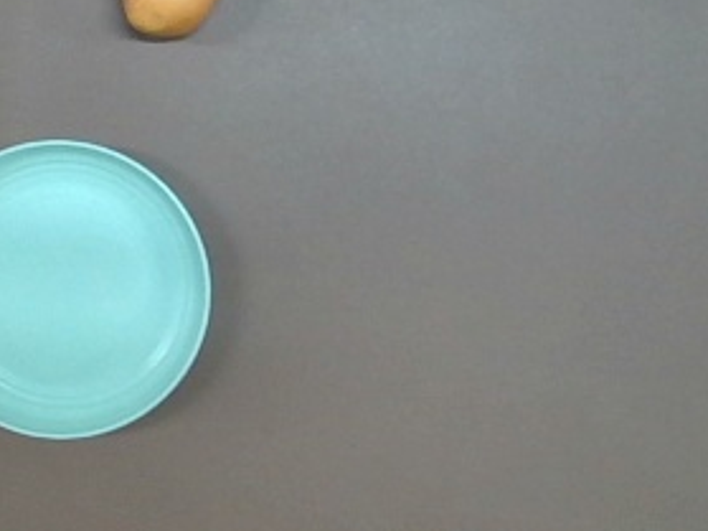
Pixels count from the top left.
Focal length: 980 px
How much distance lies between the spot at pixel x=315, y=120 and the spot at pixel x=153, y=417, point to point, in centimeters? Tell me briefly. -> About 23.1 cm.
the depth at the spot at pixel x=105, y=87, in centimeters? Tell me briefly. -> About 62.9 cm from the camera.
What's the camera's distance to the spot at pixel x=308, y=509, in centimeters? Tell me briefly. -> Maybe 69.6 cm.
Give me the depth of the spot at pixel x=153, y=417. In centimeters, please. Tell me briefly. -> That's 66.9 cm.
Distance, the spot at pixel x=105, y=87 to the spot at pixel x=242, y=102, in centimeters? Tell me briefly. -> Estimated: 9.2 cm.
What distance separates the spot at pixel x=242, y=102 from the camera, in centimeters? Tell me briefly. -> Roughly 64.4 cm from the viewpoint.
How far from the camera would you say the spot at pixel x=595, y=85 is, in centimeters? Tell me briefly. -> Close to 67.8 cm.
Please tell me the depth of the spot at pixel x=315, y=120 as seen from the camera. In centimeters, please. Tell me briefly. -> I'd estimate 65.4 cm.
